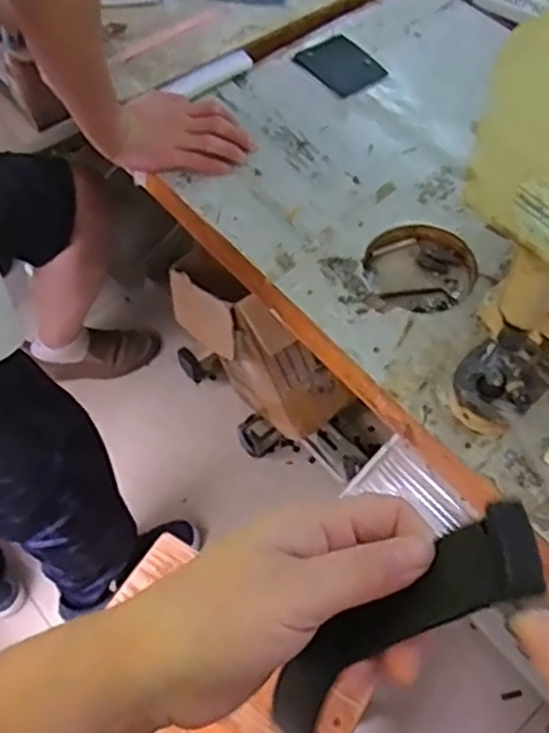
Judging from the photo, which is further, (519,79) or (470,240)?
(470,240)

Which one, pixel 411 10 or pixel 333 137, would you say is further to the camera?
pixel 411 10

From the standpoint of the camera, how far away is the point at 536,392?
61.1 cm

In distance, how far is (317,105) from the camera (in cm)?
86.4

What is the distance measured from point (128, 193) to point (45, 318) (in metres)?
0.379

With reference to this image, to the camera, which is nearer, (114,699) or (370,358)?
(114,699)

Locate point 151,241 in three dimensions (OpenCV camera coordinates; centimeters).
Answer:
(-27.9, -28.5, 163.4)

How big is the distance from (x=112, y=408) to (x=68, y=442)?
618 millimetres

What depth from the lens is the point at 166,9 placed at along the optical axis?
3.094ft

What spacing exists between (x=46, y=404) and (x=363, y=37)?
0.614 meters

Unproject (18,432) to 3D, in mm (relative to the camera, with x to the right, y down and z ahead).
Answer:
(-266, 69, 755)

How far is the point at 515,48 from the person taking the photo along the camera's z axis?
36.4cm

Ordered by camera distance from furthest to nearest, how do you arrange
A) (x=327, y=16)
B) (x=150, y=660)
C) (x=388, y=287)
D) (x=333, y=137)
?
1. (x=327, y=16)
2. (x=333, y=137)
3. (x=388, y=287)
4. (x=150, y=660)

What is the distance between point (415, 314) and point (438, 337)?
34 mm

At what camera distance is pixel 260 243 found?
741 millimetres

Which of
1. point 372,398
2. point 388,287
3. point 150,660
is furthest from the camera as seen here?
point 388,287

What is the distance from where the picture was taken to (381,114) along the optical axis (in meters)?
0.846

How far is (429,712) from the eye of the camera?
3.752 ft

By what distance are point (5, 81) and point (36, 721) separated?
2033mm

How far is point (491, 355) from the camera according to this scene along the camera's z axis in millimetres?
629

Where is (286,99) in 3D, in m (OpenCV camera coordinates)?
(0.015, -0.330, 0.875)

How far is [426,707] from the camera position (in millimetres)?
1148

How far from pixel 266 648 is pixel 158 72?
31.48 inches
